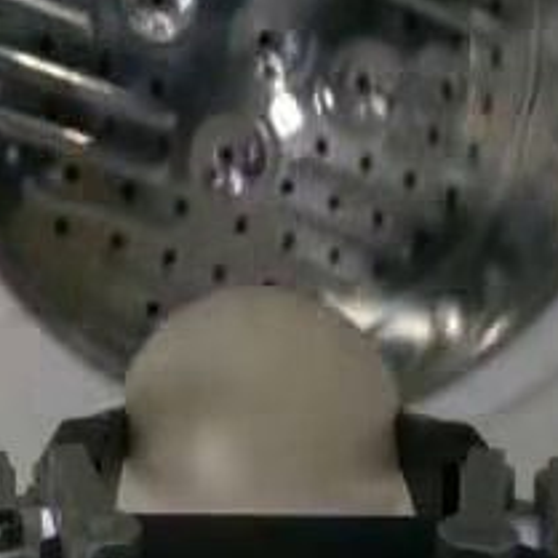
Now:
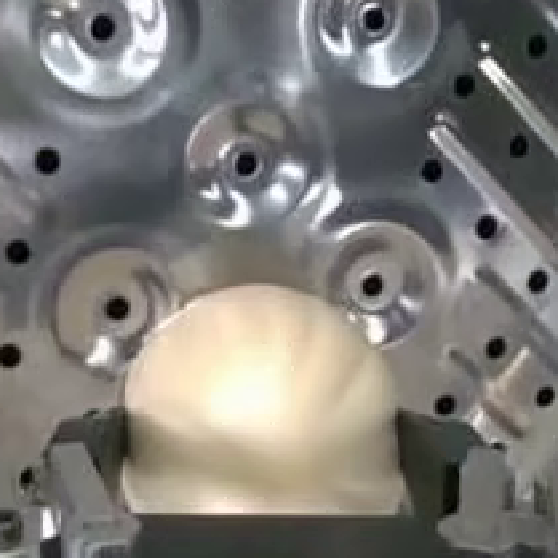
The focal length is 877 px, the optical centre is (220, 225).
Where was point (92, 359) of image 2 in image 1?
[226, 189]
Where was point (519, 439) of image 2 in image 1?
[483, 139]
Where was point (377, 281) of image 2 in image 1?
[364, 78]
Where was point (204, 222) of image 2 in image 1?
[256, 81]
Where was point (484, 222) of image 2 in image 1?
[409, 18]
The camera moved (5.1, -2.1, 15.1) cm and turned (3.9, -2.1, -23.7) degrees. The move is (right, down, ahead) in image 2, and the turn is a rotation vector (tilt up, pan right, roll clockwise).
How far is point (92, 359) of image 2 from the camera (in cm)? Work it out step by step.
In image 1: (226, 189)
Lens distortion: small
Without the rotation = (226, 189) rotated by (-3.9, 2.1, 23.7) degrees = (259, 259)
Disparity in x = 259 - 92 = 167 px
Pixels from centre = 259 - 220 = 39 px
Depth = (focal length · move right - pixels from centre · move ahead) / disparity = (877 · 5.1 - 39 · 15.1) / 167 = (4472.7 - 588.9) / 167 = 3883.8 / 167 = 23.3 cm
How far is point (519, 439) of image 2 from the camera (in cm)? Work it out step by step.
In image 1: (483, 139)
Lens distortion: small
Without the rotation = (483, 139) rotated by (-3.9, 2.1, 23.7) degrees = (518, 317)
Disparity in y = 317 - 439 = -122 px
Pixels from centre = 317 - 225 = 92 px
Depth = (focal length · move down - pixels from centre · move ahead) / disparity = (877 · (-2.1) - 92 · 15.1) / (-122) = (-1841.7 - 1389.2) / (-122) = -3230.9 / (-122) = 26.5 cm
